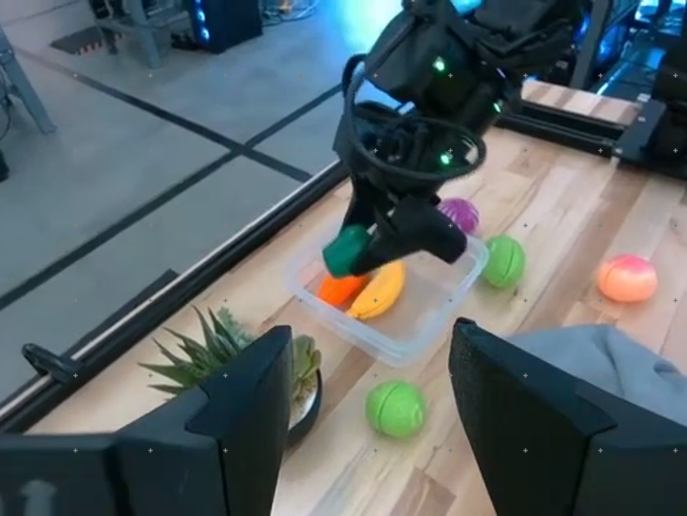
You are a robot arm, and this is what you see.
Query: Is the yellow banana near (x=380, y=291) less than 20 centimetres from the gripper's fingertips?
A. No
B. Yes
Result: A.
